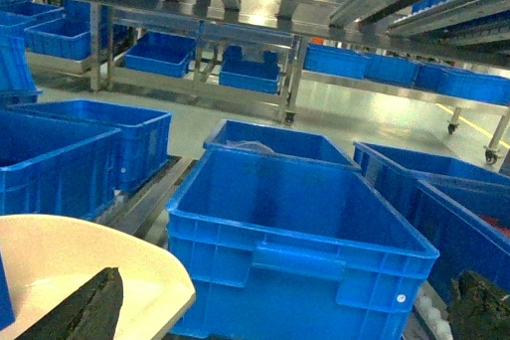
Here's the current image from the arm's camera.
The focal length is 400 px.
Prompt: How far are the tips of the gripper jaws from the crate @ [300, 259]? Give it in cm. Roughly is fine. Number only.
Response: 33

Prompt: Estimate the left/right move needed to align the gripper with the cream dustpan-shaped tray. Give it in cm. Roughly is fine. Number only. Positive means right.
Response: -17

Prompt: Would the gripper still be short of the cream dustpan-shaped tray after advancing 9 centimetres in the direction it points? (yes/no)
Response: yes

